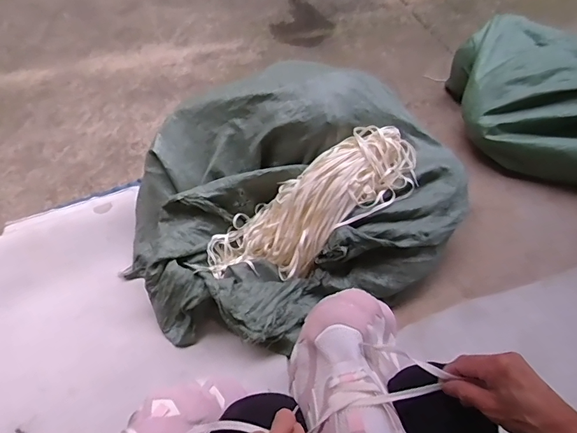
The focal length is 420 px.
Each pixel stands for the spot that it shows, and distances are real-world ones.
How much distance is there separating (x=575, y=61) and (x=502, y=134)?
1.069ft

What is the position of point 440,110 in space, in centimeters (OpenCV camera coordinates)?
(55.2, -38.5, 151.9)

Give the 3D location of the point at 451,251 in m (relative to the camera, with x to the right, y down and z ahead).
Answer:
(0.421, 0.089, 1.077)

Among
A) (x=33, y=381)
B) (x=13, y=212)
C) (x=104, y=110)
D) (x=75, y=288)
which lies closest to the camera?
(x=33, y=381)

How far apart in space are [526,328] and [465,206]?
335 mm

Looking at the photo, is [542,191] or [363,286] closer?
[363,286]

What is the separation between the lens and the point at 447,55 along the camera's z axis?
176.6 cm

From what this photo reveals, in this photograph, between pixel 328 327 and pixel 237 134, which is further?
pixel 237 134

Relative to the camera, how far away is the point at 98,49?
178.9cm

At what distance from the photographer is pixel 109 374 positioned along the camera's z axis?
940mm

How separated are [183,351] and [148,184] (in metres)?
0.416

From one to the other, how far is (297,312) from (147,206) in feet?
1.528

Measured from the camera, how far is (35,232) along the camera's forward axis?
115.5 centimetres

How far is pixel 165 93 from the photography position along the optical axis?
1.575m

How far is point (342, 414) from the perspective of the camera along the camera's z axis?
1.452 feet

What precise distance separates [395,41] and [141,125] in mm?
1077

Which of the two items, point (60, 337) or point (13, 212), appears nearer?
point (60, 337)

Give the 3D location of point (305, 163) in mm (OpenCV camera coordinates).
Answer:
(41, -127, 1014)

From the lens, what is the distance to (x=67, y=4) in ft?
6.698

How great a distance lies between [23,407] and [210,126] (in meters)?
0.746

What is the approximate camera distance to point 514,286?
1.044 metres

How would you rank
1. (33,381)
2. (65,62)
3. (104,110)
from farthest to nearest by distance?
(65,62)
(104,110)
(33,381)

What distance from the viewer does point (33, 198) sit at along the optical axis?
4.118ft
